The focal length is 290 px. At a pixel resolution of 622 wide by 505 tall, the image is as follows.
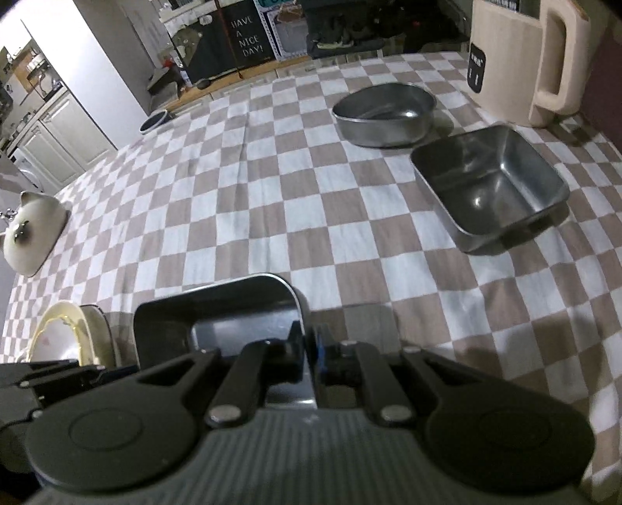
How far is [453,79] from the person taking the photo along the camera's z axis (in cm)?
34.2

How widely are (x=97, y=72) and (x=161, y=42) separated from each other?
587mm

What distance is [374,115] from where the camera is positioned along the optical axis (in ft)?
1.021

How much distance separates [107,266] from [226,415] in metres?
0.375

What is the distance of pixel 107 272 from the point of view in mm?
317

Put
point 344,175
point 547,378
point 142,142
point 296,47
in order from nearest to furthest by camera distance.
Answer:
1. point 547,378
2. point 344,175
3. point 142,142
4. point 296,47

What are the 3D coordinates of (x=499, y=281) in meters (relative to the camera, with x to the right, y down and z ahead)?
(0.156, 0.014, 0.202)

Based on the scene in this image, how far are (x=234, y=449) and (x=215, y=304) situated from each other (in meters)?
0.162

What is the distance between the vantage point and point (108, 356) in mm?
205

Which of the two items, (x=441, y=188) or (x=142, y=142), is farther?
(x=142, y=142)

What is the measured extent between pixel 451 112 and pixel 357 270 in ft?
0.849

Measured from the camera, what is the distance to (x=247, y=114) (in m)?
0.396

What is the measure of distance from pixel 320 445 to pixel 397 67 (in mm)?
512

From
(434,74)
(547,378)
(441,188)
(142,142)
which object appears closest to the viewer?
(547,378)

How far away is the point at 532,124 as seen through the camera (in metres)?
0.262

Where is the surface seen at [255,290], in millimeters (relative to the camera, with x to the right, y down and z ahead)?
(-37, 17, 188)

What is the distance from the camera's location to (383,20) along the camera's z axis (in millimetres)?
1140

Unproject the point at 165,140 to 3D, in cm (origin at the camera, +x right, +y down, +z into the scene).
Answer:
(-25.8, -21.9, 43.2)

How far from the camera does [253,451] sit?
45mm

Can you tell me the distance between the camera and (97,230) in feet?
1.211

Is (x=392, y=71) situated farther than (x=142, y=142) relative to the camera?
No

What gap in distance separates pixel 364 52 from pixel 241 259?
145.6 centimetres
